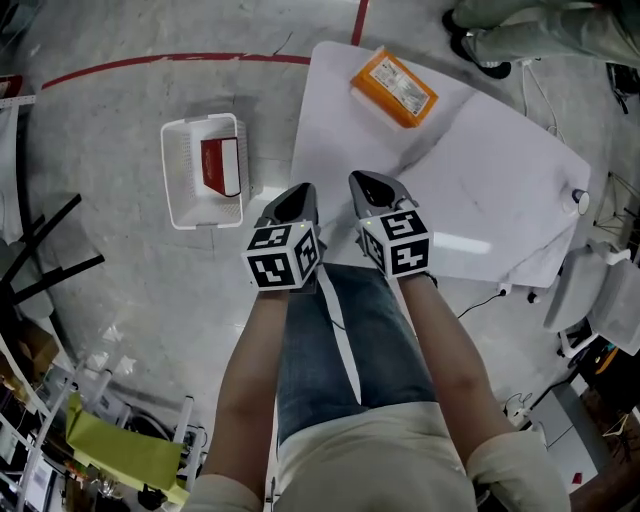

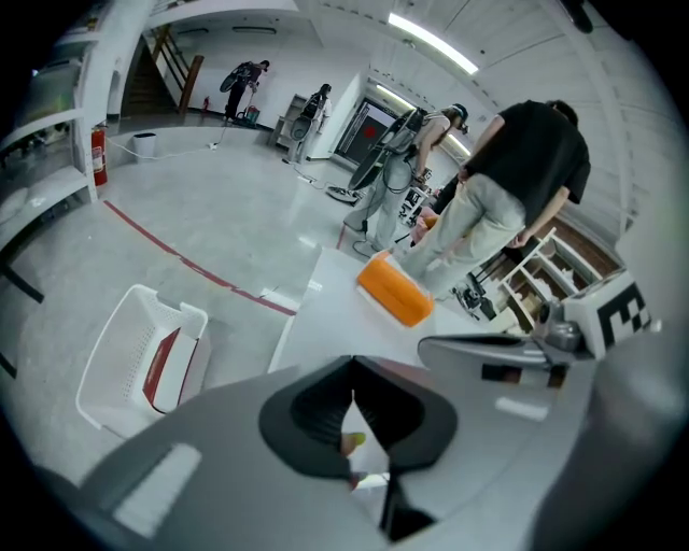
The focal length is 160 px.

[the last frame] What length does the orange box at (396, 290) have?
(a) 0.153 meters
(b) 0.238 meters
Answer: a
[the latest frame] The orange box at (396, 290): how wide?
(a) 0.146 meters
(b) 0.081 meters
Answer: b
